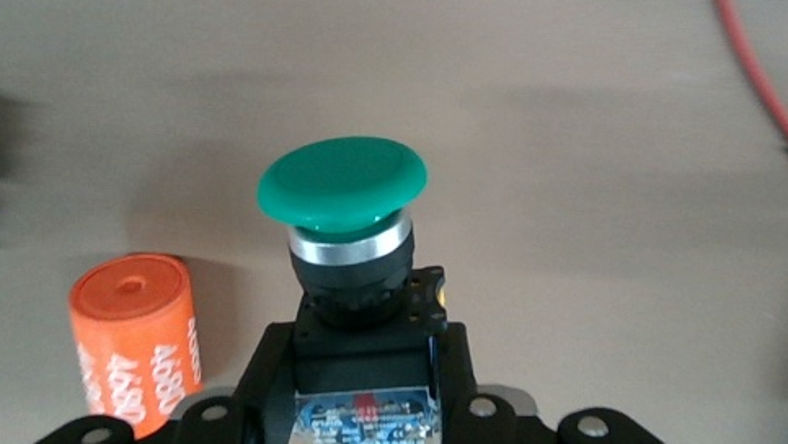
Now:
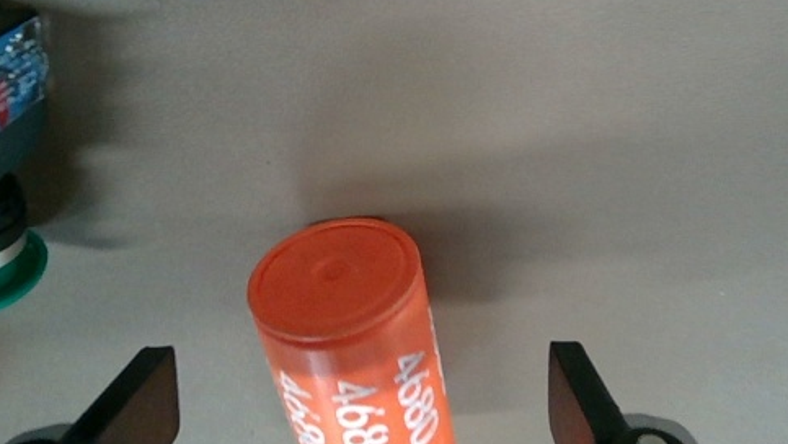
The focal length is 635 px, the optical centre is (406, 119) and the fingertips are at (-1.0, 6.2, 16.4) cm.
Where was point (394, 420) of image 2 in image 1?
[147, 387]
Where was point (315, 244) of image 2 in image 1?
[124, 267]
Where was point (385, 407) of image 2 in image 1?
[142, 378]
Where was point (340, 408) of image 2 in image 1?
[111, 374]
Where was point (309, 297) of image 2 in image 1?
[109, 301]
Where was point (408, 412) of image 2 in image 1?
[159, 385]
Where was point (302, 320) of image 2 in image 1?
[99, 314]
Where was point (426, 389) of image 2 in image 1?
[176, 373]
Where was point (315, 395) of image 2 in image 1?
[99, 364]
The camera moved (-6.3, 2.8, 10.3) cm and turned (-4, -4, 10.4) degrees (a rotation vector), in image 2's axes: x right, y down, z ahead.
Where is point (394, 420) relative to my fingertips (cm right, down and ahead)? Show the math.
Same point in image 1: (147, 387)
Lens distortion: small
Without the rotation = (147, 387) rotated by (4, 4, -10.4) degrees = (249, 367)
Shift in x = 249 - 394 = -145 px
Pixels from centre = 249 - 406 = -157 px
Depth = (focal length · move right - pixels from centre · move ahead) / shift = (635 · (-6.3) - (-157) · 10.3) / (-145) = (-4000.5 - (-1617.1)) / (-145) = -2383.4 / (-145) = 16.4 cm
Right of the camera = (x - centre x) · depth / focal length = (394 - 406) · 16.4 / 635 = -0.3 cm
Down from the camera = (y - centre y) · depth / focal length = (420 - 119) · 16.4 / 635 = 7.8 cm
Offset = (right, down, depth) - fingertips = (-0.3, 7.8, 16.4) - (-1.0, 6.2, 16.4) = (0.7, 1.6, 0.0) cm
Would closing now pinch that exact spot? maybe
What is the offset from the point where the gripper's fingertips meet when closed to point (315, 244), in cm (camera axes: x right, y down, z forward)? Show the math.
Same point in image 1: (124, 267)
Lens distortion: small
Without the rotation = (124, 267) rotated by (4, 4, -10.4) degrees = (205, 260)
Shift in x = 205 - 315 = -110 px
Pixels from centre = 205 - 406 = -201 px
Depth = (focal length · move right - pixels from centre · move ahead) / shift = (635 · (-6.3) - (-201) · 10.3) / (-110) = (-4000.5 - (-2070.3)) / (-110) = -1930.2 / (-110) = 17.5 cm
Right of the camera = (x - centre x) · depth / focal length = (315 - 406) · 17.5 / 635 = -2.5 cm
Down from the camera = (y - centre y) · depth / focal length = (244 - 119) · 17.5 / 635 = 3.4 cm
Offset = (right, down, depth) - fingertips = (-2.5, 3.4, 17.5) - (-1.0, 6.2, 16.4) = (-1.5, -2.8, 1.1) cm
Would closing now pinch that exact spot? no
